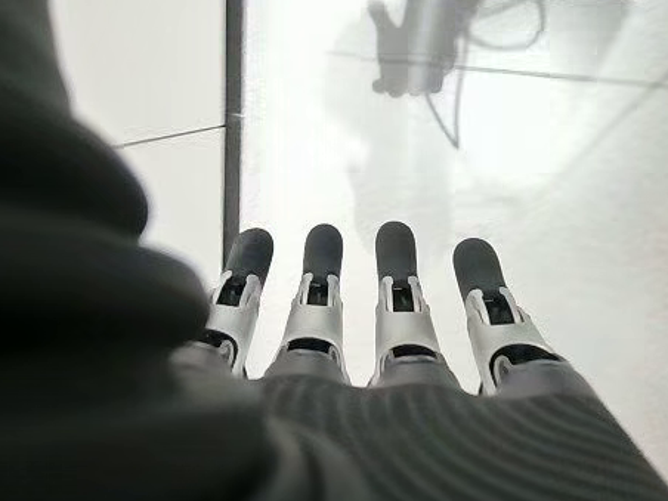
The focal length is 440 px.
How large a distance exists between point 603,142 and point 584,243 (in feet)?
0.38

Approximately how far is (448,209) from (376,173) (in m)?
0.11

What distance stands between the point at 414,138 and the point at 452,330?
27.7 cm

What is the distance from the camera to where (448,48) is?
508 millimetres

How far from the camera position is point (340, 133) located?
0.59 m

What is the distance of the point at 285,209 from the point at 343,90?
0.19 metres

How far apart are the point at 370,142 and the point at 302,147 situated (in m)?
0.10

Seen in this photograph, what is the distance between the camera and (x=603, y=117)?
47.5 centimetres

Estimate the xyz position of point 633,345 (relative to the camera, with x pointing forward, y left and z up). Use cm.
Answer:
(53.9, -36.1, -11.4)

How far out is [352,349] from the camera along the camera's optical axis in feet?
2.34

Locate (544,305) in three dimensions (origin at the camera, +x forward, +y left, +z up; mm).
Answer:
(567, -268, -69)

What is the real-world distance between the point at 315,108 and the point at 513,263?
330 millimetres

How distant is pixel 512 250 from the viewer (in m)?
0.56

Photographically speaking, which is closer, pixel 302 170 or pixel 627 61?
pixel 627 61

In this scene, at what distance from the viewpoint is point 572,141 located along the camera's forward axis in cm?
49.4

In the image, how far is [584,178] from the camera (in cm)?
50.1

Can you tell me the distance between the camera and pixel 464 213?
567 millimetres

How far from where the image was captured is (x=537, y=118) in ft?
1.64

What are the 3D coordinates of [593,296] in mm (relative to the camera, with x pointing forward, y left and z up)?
(539, -313, -55)
